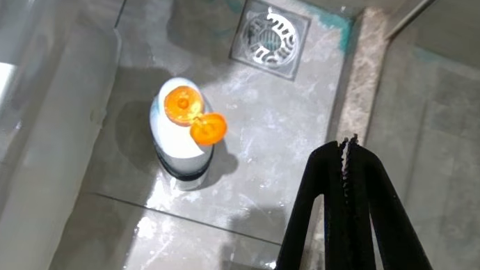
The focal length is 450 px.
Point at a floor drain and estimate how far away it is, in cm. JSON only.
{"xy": [268, 37], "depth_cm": 68.5}
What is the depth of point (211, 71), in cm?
65.4
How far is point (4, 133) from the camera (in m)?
0.214
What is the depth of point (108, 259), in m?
0.584
